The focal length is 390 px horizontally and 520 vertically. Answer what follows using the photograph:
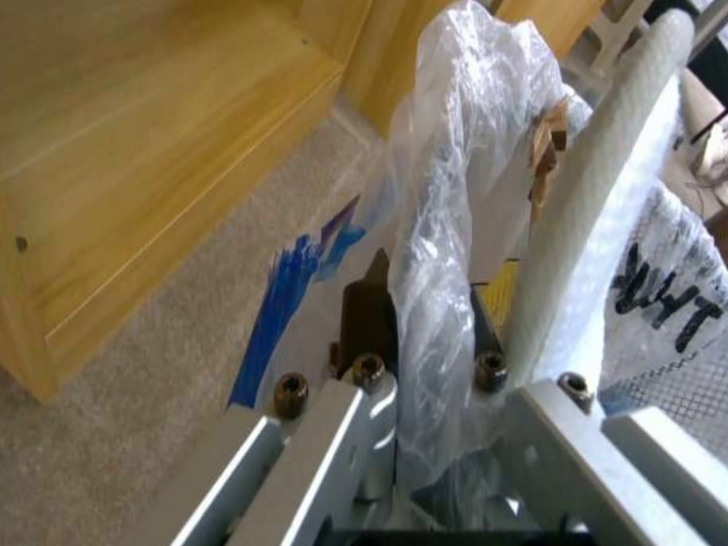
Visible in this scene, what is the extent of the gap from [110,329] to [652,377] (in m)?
0.49

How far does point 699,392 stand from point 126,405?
0.49 meters

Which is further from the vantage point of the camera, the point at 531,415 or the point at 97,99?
the point at 97,99

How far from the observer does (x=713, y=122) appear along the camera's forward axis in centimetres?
208.3

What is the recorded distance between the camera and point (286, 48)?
665 millimetres

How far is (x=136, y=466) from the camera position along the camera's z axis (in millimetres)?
399

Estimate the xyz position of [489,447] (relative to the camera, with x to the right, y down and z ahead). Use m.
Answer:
(0.031, 0.032, 0.095)

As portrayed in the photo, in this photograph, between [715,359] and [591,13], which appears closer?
[715,359]

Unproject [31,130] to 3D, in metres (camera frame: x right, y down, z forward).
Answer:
(-0.349, -0.112, 0.406)

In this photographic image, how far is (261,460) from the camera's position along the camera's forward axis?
8.2cm

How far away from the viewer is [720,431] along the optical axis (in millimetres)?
193

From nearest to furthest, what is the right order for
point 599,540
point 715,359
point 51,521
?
1. point 599,540
2. point 715,359
3. point 51,521

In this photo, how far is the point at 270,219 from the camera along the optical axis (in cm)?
61.0

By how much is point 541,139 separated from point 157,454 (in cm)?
43.4

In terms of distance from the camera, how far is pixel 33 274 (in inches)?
13.53

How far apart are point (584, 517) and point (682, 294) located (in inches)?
6.74

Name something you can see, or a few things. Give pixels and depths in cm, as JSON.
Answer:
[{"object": "bag", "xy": [444, 189], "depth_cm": 11.5}]

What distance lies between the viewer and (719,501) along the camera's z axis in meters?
0.06
